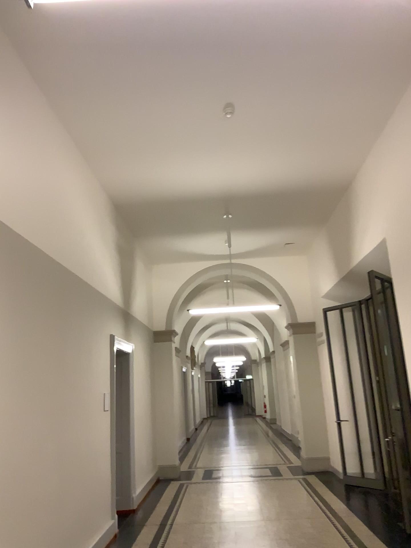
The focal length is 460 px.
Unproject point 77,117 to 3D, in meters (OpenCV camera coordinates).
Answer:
(-1.32, -1.55, 4.70)

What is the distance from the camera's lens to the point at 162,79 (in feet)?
13.8

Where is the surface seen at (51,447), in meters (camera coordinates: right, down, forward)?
(-1.32, 1.54, 3.91)

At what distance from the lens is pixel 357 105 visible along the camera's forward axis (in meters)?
4.77

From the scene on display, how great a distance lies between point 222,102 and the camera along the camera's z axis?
15.1 feet

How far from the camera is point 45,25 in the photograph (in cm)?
354

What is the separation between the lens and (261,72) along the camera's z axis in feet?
13.8

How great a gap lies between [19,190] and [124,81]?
56.8 inches

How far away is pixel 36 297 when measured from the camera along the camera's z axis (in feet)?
12.5

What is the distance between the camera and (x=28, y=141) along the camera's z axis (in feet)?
12.5

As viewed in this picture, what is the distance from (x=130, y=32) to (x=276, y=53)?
4.11 ft

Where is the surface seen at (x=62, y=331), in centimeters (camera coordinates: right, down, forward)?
(-136, 61, 436)

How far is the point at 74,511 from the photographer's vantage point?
438 cm

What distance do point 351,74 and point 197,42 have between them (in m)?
1.54

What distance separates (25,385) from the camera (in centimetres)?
347
